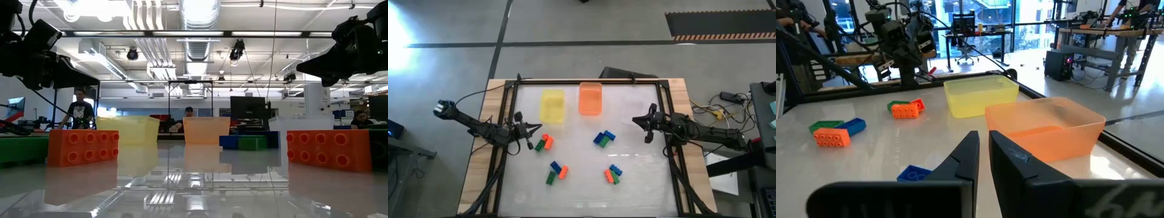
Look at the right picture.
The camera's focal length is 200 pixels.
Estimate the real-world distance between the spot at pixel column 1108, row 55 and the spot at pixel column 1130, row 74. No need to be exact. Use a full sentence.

The distance from the spot at pixel column 1108, row 55 to the spot at pixel column 1130, row 74 is 0.5 meters.

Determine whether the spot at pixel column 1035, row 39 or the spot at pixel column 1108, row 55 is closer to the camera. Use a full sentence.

Between the spot at pixel column 1035, row 39 and the spot at pixel column 1108, row 55, the one more in the foreground is the spot at pixel column 1108, row 55.

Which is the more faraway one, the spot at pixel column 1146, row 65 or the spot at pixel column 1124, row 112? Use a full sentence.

Of the spot at pixel column 1146, row 65 and the spot at pixel column 1124, row 112, the more distant from the viewpoint is the spot at pixel column 1146, row 65.

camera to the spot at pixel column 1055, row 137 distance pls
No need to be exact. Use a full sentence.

In this image, the depth of the spot at pixel column 1055, row 137 is roughly 0.3 meters.

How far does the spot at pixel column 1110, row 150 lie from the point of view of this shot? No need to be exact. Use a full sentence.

Along the camera's viewing axis, the spot at pixel column 1110, row 150 is 0.4 meters out.

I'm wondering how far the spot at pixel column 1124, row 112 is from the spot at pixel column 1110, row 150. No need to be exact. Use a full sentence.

distance from the spot at pixel column 1110, row 150 to the spot at pixel column 1124, row 112 is roughly 2.4 meters

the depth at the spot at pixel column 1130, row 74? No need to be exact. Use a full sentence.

From the viewpoint of this photo, the spot at pixel column 1130, row 74 is 2.9 meters away.

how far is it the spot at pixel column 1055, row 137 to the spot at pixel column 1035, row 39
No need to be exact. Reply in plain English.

Straight-line distance, the spot at pixel column 1055, row 137 to the spot at pixel column 1035, row 39: 4.8 meters.

